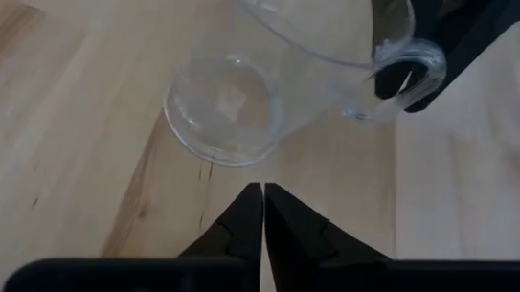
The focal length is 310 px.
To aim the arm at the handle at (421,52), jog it 5.1 centimeters right and 5.0 centimeters up.
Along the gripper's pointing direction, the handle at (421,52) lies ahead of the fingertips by 1.0 centimeters.
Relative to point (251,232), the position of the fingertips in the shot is higher.
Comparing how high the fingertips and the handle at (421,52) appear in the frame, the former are lower.
